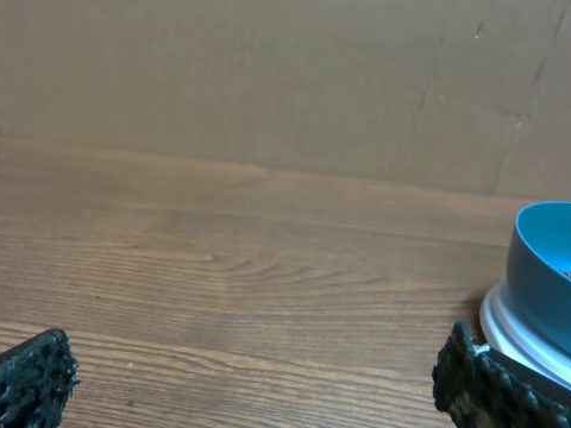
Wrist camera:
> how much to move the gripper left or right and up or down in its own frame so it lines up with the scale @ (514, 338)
196 mm to the right; 145 mm down.
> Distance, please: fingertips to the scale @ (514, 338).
289 mm.
